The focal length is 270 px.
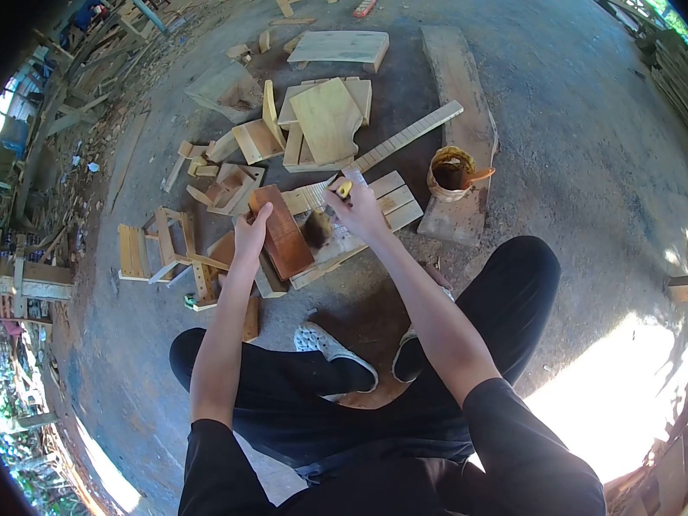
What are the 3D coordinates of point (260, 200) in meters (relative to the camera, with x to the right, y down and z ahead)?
(-0.175, -0.120, 0.529)

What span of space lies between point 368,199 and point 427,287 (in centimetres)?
18.0

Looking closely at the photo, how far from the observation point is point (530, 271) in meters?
0.31

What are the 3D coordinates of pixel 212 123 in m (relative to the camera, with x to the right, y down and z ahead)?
(-0.614, -0.619, 0.998)

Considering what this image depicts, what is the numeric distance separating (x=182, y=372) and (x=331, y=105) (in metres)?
0.85

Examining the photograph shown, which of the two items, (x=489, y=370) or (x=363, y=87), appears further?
(x=363, y=87)

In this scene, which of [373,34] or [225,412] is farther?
[373,34]

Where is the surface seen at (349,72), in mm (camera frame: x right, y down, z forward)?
(7, -735, 860)

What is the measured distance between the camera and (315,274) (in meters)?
0.78

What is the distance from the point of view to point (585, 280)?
2.041 ft

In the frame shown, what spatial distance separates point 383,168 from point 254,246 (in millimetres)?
493

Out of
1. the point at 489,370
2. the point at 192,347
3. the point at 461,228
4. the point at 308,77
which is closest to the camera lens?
the point at 489,370

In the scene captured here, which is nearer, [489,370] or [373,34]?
[489,370]

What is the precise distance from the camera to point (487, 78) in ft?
2.45

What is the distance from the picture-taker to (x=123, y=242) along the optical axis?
68.3cm

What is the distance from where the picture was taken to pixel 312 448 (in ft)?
1.29

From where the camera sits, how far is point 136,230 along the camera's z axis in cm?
77.5

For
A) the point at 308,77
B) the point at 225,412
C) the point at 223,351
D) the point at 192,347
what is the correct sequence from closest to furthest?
1. the point at 225,412
2. the point at 223,351
3. the point at 192,347
4. the point at 308,77

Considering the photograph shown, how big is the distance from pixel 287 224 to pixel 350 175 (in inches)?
9.66

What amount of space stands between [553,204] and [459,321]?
2.236 ft

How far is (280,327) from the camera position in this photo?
0.82 m

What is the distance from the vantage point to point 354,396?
0.74 m

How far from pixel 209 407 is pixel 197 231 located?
0.78 meters
